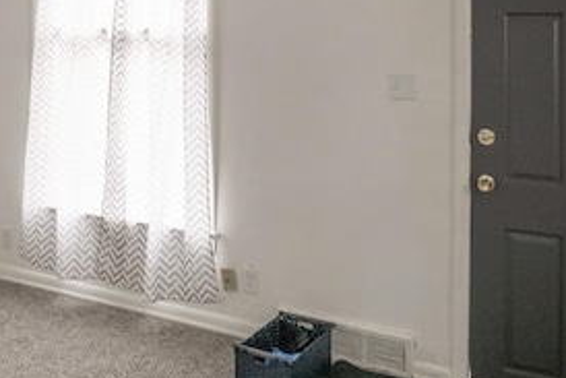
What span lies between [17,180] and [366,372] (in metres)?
2.38

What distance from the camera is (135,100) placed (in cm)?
408

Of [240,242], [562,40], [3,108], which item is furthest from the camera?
[3,108]

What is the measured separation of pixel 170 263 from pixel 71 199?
754mm

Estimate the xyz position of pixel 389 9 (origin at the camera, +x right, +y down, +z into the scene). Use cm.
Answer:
(45, -77, 345)

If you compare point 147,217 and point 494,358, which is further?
point 147,217

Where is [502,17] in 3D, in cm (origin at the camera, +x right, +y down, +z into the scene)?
(86, -68, 326)

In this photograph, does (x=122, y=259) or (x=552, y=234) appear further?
(x=122, y=259)

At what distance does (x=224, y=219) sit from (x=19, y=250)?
57.7 inches

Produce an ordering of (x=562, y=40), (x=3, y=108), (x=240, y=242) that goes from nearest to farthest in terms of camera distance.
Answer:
1. (x=562, y=40)
2. (x=240, y=242)
3. (x=3, y=108)

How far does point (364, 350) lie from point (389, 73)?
1233 millimetres

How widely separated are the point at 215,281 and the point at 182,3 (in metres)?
1.40

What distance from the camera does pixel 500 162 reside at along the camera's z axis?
10.9 ft

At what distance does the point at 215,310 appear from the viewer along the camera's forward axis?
13.1 feet

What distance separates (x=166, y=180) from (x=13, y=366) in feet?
3.88

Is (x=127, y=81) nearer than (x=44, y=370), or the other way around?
(x=44, y=370)

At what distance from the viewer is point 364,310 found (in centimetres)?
365

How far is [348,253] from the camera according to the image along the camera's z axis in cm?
365

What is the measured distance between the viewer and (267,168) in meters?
3.80

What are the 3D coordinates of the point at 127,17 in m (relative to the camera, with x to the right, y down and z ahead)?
(-0.81, -0.89, 4.04)

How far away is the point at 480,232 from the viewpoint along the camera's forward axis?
3374mm

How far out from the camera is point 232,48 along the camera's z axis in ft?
12.5

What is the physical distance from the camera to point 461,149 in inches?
133
